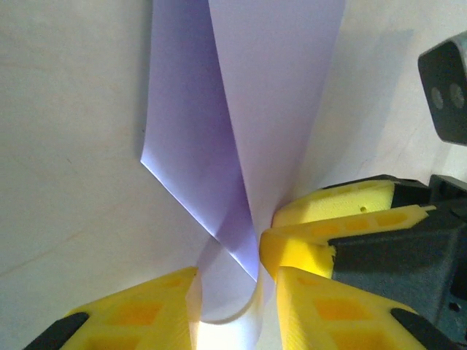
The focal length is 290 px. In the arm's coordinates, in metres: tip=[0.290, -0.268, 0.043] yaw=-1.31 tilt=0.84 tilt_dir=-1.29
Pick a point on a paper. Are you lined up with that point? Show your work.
Paper: at (234, 98)
Spot straight below the gripper: (187, 247)
Error right in the picture ~ 0.024 m
Error up in the picture ~ 0.052 m
Picture right, in the arm's axes = (cos(yaw), sin(yaw)) = (cos(-1.31), sin(-1.31)) = (0.258, -0.966)
Picture up, in the arm's axes = (-sin(yaw), cos(yaw)) = (0.966, 0.258)
Move = error right * picture right + error up * picture up = 0.024 * (0.258, -0.966) + 0.052 * (0.966, 0.258) = (0.056, -0.010) m
Goal = tip + move = (0.290, -0.268) + (0.056, -0.010) = (0.346, -0.278) m
Length of the move = sqrt(0.056**2 + (-0.010)**2) = 0.057 m
Lined up (within 0.02 m)? 0.057 >= 0.02, so no
